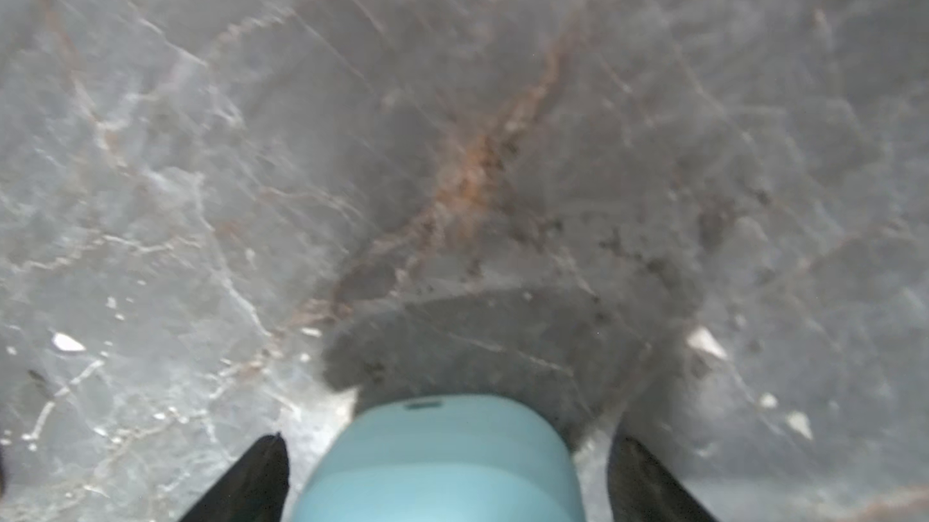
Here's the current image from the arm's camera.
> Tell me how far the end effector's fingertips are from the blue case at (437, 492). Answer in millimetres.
roughly 19 millimetres
